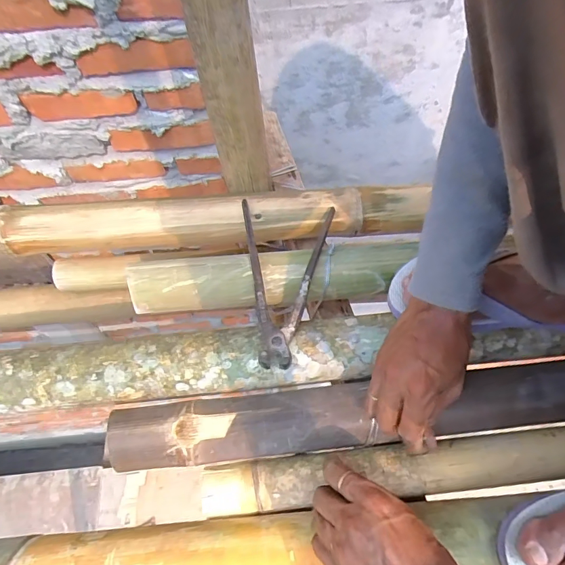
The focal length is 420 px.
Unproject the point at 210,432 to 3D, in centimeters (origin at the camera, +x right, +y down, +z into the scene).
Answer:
(-7.0, 14.5, 40.8)

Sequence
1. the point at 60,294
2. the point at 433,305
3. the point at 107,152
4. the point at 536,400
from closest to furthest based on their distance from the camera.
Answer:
1. the point at 433,305
2. the point at 536,400
3. the point at 60,294
4. the point at 107,152

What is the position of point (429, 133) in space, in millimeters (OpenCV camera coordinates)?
(309, -312, 886)

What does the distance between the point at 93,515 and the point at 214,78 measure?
257.1 cm

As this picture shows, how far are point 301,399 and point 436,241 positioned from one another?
199mm

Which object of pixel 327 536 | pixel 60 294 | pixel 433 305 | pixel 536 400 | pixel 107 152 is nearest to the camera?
pixel 327 536

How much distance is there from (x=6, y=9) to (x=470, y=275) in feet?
2.40

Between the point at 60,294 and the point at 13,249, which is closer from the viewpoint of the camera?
the point at 13,249

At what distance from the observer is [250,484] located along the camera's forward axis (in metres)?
0.40

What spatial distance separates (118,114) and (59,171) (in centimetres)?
20.6

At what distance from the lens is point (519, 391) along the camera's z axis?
413 millimetres

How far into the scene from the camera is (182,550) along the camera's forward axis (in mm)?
368

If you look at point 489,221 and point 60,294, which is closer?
point 489,221

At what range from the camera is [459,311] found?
356 mm

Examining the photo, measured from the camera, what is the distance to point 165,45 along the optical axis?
665 mm

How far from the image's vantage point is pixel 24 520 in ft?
7.01

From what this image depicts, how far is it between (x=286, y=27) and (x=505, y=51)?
57.3 cm

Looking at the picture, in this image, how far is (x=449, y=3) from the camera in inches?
25.95

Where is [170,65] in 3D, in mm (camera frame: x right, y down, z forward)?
(-186, -360, 701)

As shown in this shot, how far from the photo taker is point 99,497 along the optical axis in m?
2.37

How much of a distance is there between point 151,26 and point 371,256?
488 mm

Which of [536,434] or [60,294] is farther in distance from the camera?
[60,294]

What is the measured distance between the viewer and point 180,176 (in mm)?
923
